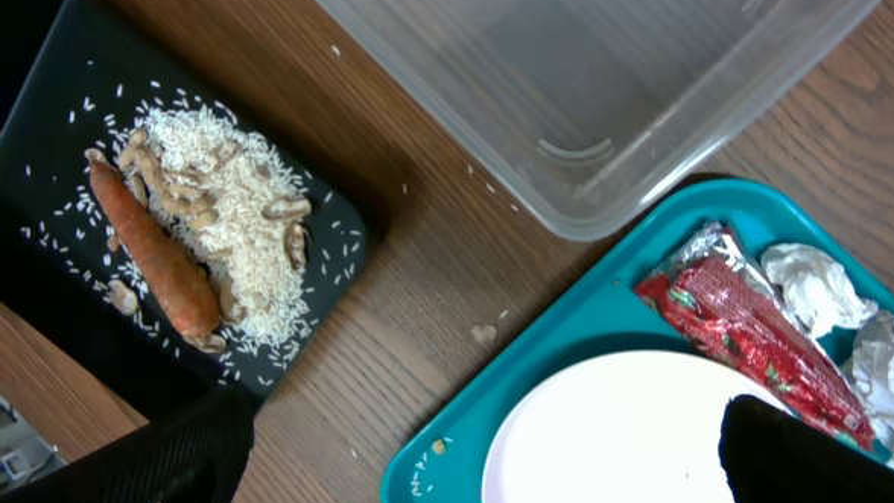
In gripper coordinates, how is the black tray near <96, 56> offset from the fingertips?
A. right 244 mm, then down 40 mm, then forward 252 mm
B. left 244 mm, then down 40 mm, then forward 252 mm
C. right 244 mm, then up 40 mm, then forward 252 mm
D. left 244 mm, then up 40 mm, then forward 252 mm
D. left 244 mm, then up 40 mm, then forward 252 mm

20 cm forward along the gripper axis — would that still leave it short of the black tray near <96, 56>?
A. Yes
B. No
A. Yes

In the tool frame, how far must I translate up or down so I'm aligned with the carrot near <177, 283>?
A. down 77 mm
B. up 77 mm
A. down 77 mm

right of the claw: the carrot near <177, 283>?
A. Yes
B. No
B. No

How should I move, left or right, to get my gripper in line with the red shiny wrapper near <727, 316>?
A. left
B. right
B. right

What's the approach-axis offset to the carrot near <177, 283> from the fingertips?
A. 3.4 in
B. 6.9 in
B. 6.9 in

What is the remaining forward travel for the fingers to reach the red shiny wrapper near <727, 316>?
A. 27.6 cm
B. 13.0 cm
B. 13.0 cm

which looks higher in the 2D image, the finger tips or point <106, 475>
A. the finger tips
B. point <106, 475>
A. the finger tips

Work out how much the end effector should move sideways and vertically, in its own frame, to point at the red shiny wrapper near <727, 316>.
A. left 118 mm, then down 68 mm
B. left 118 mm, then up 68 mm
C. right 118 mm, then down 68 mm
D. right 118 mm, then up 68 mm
C. right 118 mm, then down 68 mm

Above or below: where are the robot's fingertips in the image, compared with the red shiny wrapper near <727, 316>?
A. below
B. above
A. below

